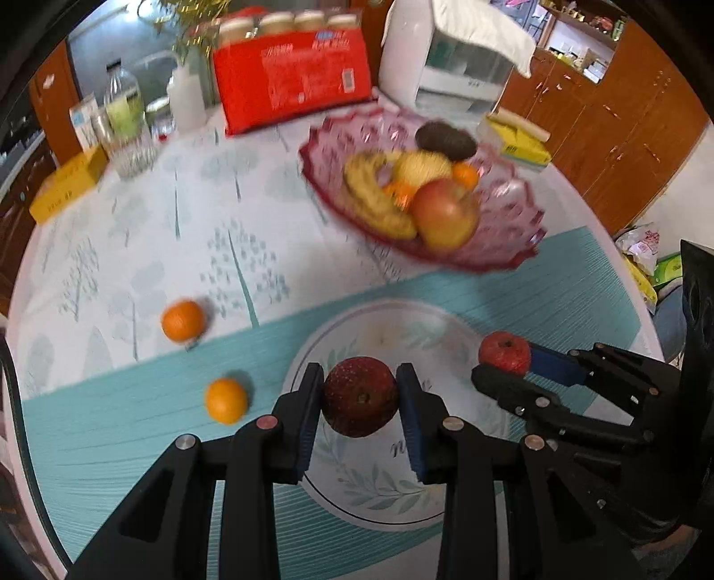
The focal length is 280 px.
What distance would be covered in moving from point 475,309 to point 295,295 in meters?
0.18

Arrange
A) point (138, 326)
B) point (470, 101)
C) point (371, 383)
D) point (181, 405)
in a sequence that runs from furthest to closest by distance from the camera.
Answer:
1. point (470, 101)
2. point (138, 326)
3. point (181, 405)
4. point (371, 383)

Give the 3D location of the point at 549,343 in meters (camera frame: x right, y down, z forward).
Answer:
(0.223, 0.047, 0.257)

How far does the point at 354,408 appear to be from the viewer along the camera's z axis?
99mm

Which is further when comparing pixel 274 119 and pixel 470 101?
pixel 470 101

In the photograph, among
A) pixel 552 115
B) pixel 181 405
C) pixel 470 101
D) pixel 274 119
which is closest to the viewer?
pixel 181 405

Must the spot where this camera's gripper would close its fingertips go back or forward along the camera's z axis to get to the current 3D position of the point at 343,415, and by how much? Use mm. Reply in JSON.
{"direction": "back", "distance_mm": 31}

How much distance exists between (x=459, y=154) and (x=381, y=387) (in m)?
0.30

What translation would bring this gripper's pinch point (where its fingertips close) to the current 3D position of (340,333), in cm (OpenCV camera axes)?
(-1.3, -0.8, 10.2)

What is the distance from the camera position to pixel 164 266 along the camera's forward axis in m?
0.24

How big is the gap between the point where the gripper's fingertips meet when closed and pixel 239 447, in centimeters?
7.4

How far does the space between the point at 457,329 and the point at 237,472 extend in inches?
9.16

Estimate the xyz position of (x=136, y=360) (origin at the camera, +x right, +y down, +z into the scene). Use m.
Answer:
(-0.205, 0.054, 0.192)

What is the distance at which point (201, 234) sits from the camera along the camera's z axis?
0.26 metres

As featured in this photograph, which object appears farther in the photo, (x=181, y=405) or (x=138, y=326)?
(x=138, y=326)

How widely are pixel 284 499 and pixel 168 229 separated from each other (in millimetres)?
303

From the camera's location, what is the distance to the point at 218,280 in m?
0.24

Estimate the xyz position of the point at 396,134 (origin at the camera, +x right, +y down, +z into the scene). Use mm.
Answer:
(56, -230, 324)

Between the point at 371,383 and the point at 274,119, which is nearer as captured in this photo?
the point at 371,383

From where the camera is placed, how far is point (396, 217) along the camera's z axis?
23.9 centimetres

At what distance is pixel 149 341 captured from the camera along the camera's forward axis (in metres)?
0.20

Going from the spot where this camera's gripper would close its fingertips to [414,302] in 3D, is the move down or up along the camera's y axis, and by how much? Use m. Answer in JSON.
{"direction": "up", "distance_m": 0.035}

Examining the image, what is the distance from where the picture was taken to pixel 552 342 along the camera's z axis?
258mm

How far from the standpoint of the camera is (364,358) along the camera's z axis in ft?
0.37

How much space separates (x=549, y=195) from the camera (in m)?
0.40

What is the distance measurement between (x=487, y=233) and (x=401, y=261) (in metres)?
0.11

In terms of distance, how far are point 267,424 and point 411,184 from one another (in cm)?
27.3
